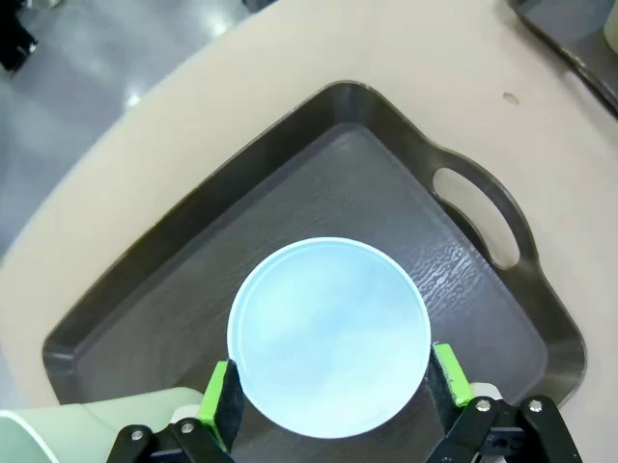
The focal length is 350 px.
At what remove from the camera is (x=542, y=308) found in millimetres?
207

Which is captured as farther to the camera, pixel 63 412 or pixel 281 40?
pixel 281 40

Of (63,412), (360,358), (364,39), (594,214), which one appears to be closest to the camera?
(63,412)

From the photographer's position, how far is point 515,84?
240 mm

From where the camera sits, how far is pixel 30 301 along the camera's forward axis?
287 mm

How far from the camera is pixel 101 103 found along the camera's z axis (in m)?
1.212

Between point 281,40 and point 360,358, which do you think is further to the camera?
point 281,40

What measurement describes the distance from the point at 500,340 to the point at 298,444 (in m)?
0.162

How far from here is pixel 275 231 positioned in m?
0.252

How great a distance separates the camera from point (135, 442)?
0.258 ft

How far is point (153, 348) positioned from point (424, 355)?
0.208 metres

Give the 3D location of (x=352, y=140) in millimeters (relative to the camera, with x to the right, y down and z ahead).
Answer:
(28, -83, 253)

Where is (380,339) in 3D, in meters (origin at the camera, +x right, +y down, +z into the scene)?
(0.036, 0.049, 0.186)

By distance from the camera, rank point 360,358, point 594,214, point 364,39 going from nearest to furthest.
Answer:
point 360,358 < point 594,214 < point 364,39

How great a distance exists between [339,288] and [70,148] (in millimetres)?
1546

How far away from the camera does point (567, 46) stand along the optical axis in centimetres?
23.1

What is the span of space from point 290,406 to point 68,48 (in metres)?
2.052

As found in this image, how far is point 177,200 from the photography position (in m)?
0.270

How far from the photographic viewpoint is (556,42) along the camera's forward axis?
23.3cm

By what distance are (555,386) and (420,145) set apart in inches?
7.89

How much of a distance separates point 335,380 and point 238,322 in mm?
64

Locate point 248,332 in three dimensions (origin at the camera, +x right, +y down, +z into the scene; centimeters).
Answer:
(-3.8, 4.7, 19.3)

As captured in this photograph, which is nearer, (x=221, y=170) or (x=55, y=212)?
(x=221, y=170)
